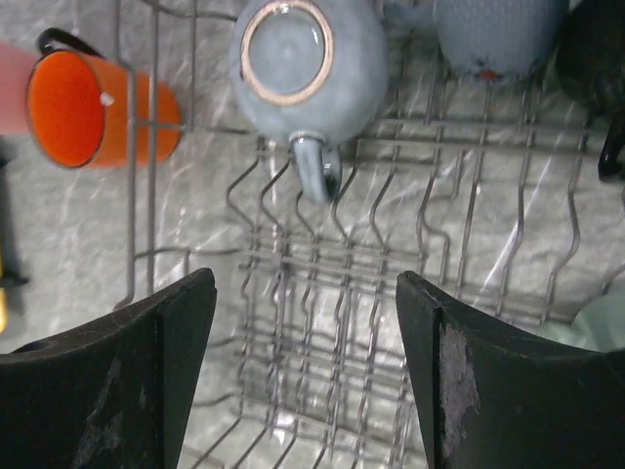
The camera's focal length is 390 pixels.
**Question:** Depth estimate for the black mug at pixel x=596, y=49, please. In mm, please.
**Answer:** 188mm

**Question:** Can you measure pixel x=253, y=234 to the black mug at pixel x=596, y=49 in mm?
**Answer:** 266mm

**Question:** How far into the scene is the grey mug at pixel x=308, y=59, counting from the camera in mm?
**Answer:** 200mm

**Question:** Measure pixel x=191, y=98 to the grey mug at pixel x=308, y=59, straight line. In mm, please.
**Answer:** 184mm

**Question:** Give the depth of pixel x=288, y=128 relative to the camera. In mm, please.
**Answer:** 217mm

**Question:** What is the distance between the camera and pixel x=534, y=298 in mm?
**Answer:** 264mm

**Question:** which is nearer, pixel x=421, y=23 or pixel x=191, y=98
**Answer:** pixel x=421, y=23

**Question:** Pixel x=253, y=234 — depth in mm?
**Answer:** 342mm

